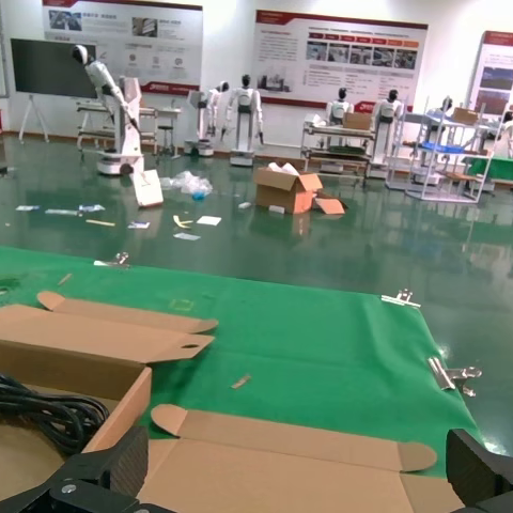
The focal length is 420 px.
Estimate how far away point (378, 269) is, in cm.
318.3
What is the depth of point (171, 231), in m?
3.546
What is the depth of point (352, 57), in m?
6.119
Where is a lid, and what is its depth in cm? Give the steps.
Location: (282, 433)
Edges: (165, 421), (435, 461)
Size in the image = √((435 − 165)² + (461 − 421)²) = 273 px
Physical size ≈ 28.4 cm
Distance from the camera = focal length × physical size ÷ size in the image = 420 × 28.4 ÷ 273 = 43.7 cm
